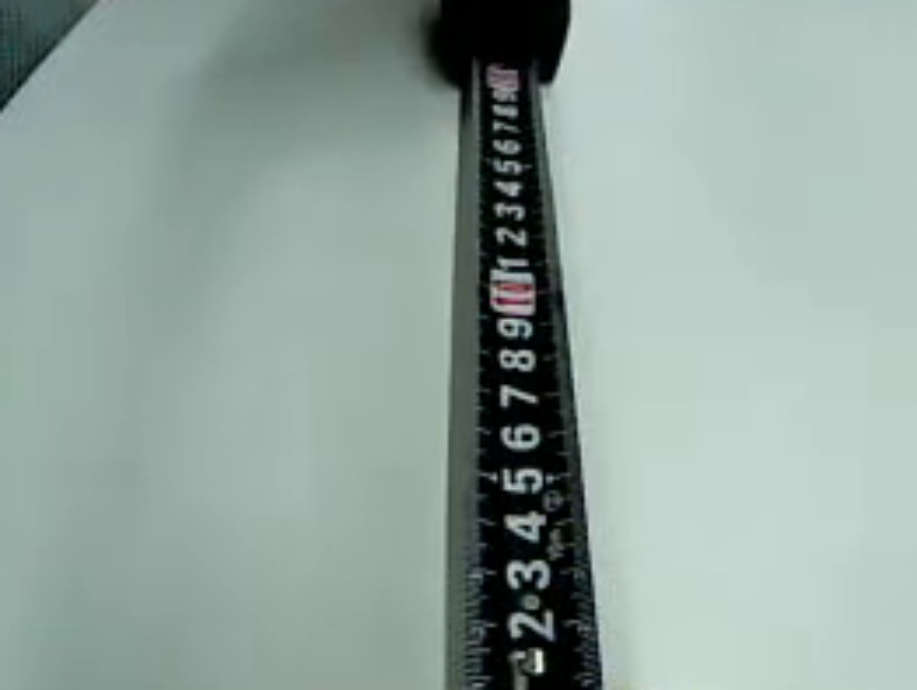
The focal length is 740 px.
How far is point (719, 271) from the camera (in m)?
0.20
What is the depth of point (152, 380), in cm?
17.4
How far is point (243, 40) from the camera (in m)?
0.29
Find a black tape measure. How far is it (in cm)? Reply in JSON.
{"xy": [526, 572], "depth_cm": 13.4}
